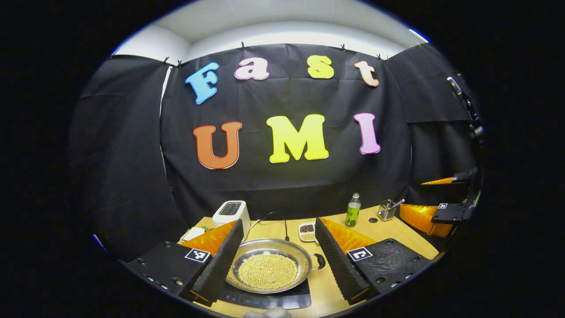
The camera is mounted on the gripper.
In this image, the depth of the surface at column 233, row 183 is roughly 0.793 m.
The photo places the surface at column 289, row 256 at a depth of 0.387 m.
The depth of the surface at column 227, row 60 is 0.700 m.
